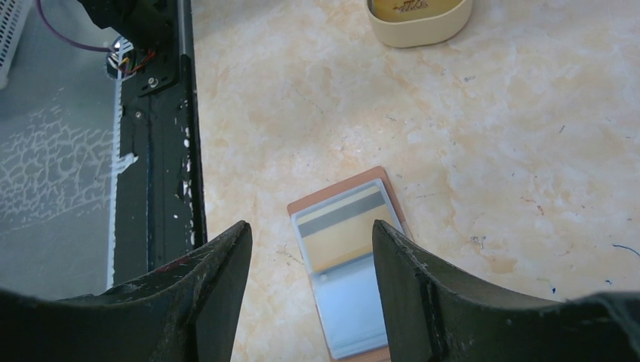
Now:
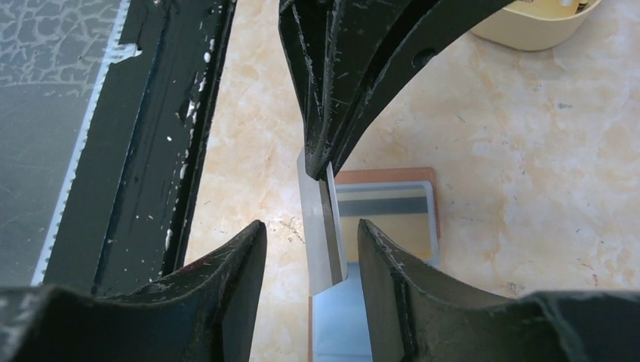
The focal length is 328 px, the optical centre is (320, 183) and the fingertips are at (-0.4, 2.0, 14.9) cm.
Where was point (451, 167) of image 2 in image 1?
[396, 160]
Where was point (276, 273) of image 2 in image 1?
[286, 294]
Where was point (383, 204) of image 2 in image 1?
[350, 208]
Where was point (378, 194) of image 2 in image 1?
[344, 202]
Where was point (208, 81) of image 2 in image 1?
[193, 161]
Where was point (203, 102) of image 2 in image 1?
[193, 178]
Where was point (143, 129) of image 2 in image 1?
[154, 216]
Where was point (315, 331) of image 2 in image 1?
[326, 331]
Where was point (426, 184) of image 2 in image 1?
[377, 181]
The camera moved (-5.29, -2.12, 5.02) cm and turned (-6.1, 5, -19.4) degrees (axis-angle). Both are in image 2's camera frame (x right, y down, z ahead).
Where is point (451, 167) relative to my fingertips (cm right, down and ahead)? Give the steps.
In image 1: (396, 160)
Lens distortion: small
With the camera's turn undone = (396, 160) rotated by (6.1, -5, 19.4) degrees = (377, 148)
Parallax in x = 377 - 451 = -74 px
Pixels from centre = 377 - 320 = 57 px
Depth = (focal length * move right - pixels from centre * move ahead) / parallax = (328 * (-5.29) - 57 * 5.02) / (-74) = (-1735.12 - 286.14) / (-74) = -2021.26 / (-74) = 27.3 cm
Right of the camera ≈ 11.1 cm
Down from the camera ≈ -1.3 cm
Offset = (right, down, depth) - fingertips = (11.1, -1.3, 27.3) - (-0.4, 2.0, 14.9) = (11.5, -3.3, 12.4) cm
Would closing now pinch that exact spot? no
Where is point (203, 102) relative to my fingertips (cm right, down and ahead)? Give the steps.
In image 1: (193, 178)
Lens distortion: small
With the camera's turn undone = (193, 178) rotated by (6.1, -5, 19.4) degrees = (173, 93)
Parallax in x = 173 - 203 = -30 px
Pixels from centre = 173 - 320 = -147 px
Depth = (focal length * move right - pixels from centre * move ahead) / parallax = (328 * (-5.29) - (-147) * 5.02) / (-30) = (-1735.12 - (-737.94)) / (-30) = -997.18 / (-30) = 33.2 cm
Right of the camera = (x - centre x) * depth / focal length = (203 - 320) * 33.2 / 328 = -11.8 cm
Down from the camera = (y - centre y) * depth / focal length = (102 - 183) * 33.2 / 328 = -8.2 cm
Offset = (right, down, depth) - fingertips = (-11.8, -8.2, 33.2) - (-0.4, 2.0, 14.9) = (-11.4, -10.2, 18.3) cm
Would closing now pinch that exact spot? no
